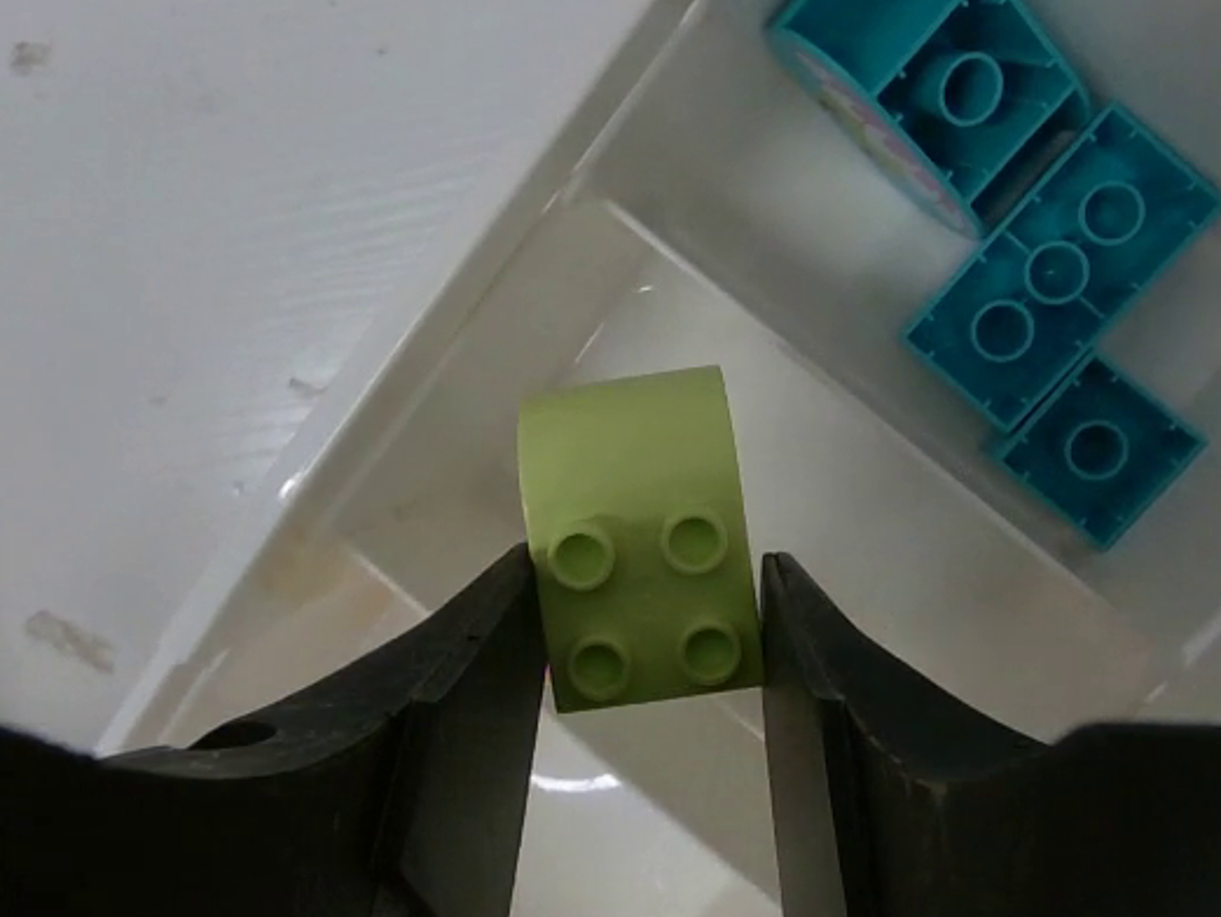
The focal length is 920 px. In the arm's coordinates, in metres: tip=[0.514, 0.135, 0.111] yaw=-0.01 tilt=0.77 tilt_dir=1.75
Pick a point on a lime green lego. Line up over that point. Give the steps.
Lime green lego: pixel (630, 478)
Where the gripper would land: (653, 572)
Error right in the image ≈ -0.001 m
Error up in the image ≈ 0.017 m
Image right, in the arm's axes = (cos(yaw), sin(yaw)) = (cos(-0.01), sin(-0.01)) = (1.000, -0.010)
Image up, in the arm's axes = (-sin(yaw), cos(yaw)) = (0.010, 1.000)
Move = error right · image right + error up · image up = -0.001 · (1.000, -0.010) + 0.017 · (0.010, 1.000) = (-0.001, 0.017) m
Target = tip + move = (0.514, 0.135) + (-0.001, 0.017) = (0.513, 0.152) m
Distance to move = √((-0.001)² + 0.017²) = 0.017 m
Lined up before the move (within 0.02 m)? 0.017 < 0.02, so yes
